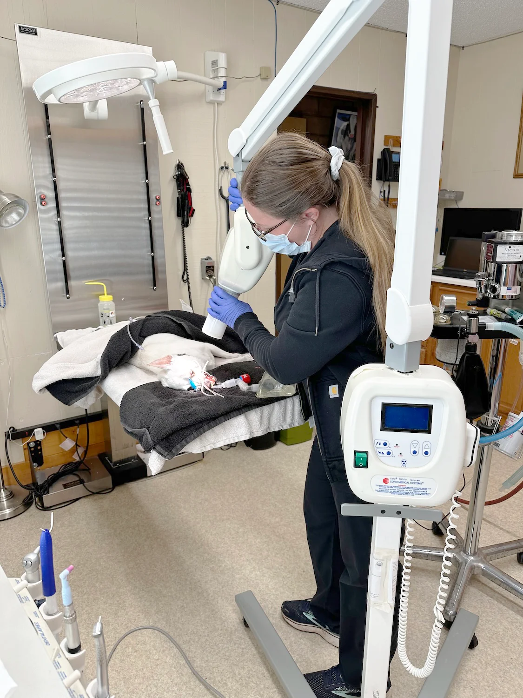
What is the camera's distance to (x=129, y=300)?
104 inches

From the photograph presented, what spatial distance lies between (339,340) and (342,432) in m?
0.34

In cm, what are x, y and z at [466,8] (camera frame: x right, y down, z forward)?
(125, -208, 305)

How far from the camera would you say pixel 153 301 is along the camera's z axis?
271 cm

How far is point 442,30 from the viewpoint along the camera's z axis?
0.61 m

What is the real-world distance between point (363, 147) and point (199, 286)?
65.3 inches

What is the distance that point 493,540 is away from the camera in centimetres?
217

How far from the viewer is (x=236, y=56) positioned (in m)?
2.79

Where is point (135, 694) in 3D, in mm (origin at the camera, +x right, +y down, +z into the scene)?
(-371, 1022, 1478)

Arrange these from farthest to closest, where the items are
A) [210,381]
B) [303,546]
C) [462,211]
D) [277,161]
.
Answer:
[462,211] → [303,546] → [210,381] → [277,161]

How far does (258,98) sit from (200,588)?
2581mm

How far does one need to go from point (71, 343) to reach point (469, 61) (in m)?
3.69

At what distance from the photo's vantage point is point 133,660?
1.60m

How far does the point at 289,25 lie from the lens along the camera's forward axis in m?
2.96

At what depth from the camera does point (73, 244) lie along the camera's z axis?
7.94 feet

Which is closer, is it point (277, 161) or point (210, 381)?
point (277, 161)

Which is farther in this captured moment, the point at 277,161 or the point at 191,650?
the point at 191,650

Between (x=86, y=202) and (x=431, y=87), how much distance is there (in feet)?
6.95

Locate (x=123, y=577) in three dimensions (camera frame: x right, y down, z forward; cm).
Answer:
(-54, 89, 194)

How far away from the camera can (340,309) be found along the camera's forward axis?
3.52 feet

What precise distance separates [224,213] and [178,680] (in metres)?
2.30

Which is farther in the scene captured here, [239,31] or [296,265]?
[239,31]

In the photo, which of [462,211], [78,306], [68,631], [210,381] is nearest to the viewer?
[68,631]
